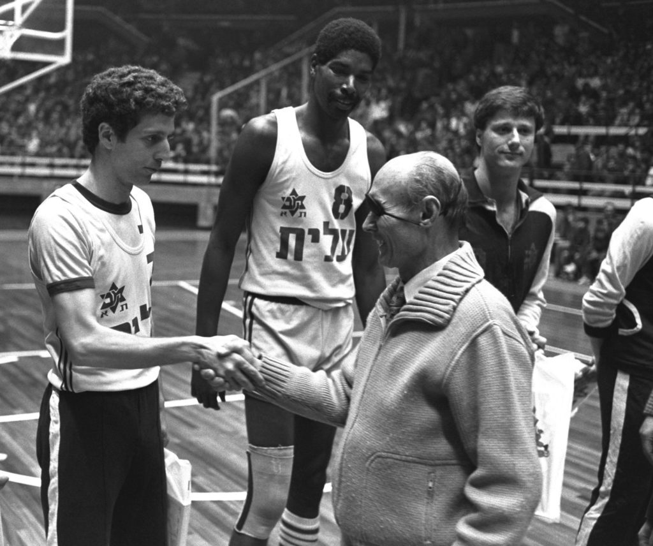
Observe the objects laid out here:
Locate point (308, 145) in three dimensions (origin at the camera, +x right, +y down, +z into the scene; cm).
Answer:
(-6, -42, 294)

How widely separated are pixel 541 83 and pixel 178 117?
9428mm

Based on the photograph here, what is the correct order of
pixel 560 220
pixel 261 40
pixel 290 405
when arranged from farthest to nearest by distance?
pixel 261 40
pixel 560 220
pixel 290 405

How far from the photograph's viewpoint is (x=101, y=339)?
7.27 ft

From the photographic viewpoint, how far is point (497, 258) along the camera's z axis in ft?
10.1

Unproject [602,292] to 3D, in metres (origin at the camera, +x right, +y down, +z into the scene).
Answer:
(0.94, 0.07, 3.00)

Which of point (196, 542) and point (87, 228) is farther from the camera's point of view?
point (196, 542)

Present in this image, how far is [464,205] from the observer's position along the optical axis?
1.90 metres

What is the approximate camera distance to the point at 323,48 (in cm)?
284

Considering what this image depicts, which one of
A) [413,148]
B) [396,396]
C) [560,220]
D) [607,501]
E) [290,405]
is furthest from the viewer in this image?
[413,148]

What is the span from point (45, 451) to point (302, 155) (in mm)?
1217

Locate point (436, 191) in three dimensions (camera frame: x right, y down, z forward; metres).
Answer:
(0.23, -0.17, 1.83)

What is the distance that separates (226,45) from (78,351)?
25340mm

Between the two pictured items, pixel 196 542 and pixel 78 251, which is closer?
pixel 78 251

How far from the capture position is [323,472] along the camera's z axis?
307 centimetres

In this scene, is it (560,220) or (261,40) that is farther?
(261,40)

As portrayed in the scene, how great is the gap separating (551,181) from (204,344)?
13879mm

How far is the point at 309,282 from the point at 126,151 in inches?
32.9

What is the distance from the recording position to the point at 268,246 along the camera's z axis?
294cm

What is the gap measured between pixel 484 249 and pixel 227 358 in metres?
1.22

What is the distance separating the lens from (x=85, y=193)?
236 centimetres

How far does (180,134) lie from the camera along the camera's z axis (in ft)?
72.0

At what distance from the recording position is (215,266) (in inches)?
114
